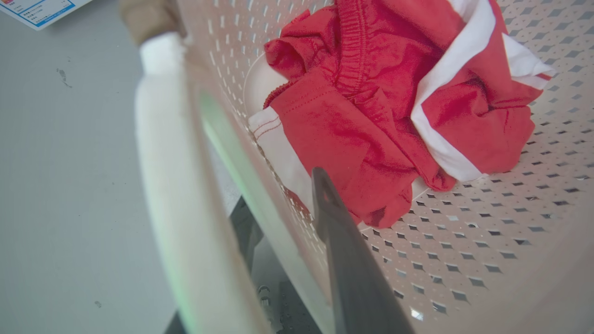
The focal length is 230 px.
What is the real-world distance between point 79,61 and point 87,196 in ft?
0.791

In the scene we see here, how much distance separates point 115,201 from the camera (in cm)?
40.2

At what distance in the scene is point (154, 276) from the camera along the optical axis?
41.2 centimetres

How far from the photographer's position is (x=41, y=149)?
38.2 centimetres

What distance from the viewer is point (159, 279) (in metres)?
0.412

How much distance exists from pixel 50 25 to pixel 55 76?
0.092 m

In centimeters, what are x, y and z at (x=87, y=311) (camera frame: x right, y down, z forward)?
(-39.1, 28.7, 39.9)

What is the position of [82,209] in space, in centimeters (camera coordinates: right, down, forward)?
(-38.5, 9.2, 39.4)

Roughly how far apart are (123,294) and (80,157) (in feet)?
0.867

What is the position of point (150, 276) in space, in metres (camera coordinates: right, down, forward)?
(-0.270, 0.217, 0.411)

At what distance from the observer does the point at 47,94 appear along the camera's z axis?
38.1 cm

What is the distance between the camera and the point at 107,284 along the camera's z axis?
402 mm

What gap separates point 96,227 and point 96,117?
0.651 feet

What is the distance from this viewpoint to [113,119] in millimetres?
398

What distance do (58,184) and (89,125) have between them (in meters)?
0.120

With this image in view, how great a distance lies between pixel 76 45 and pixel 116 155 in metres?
0.209

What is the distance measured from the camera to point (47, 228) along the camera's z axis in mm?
387

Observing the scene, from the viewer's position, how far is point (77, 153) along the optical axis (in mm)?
391
